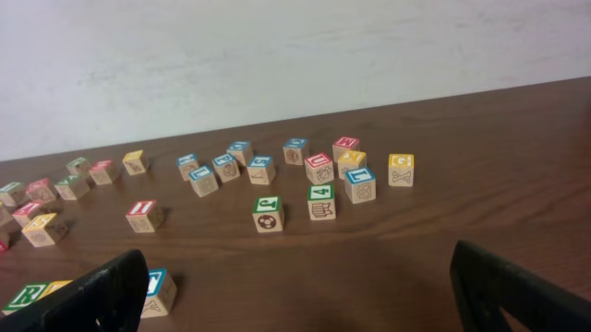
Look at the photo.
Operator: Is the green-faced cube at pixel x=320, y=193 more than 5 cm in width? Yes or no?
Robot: no
